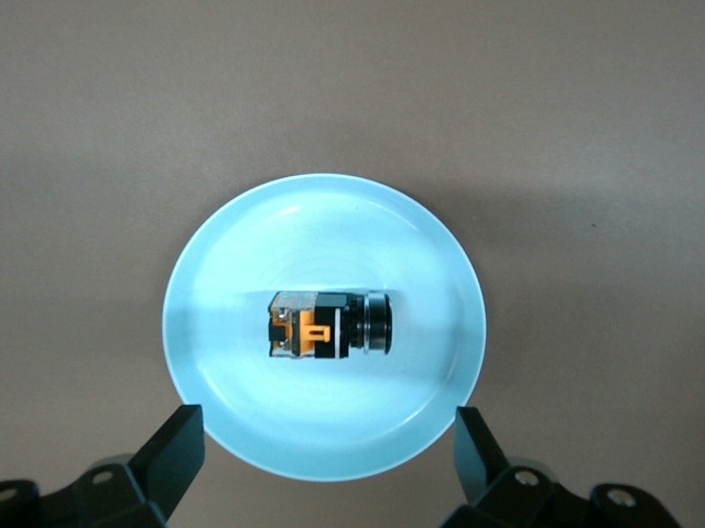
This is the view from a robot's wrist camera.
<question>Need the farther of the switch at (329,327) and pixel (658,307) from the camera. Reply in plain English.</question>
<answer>Pixel (658,307).</answer>
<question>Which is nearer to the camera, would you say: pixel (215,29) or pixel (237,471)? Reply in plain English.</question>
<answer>Pixel (215,29) is closer to the camera.</answer>
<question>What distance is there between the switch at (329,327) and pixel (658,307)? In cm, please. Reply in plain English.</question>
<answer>About 20.6 centimeters.</answer>
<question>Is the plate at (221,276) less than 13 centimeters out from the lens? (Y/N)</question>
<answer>N</answer>
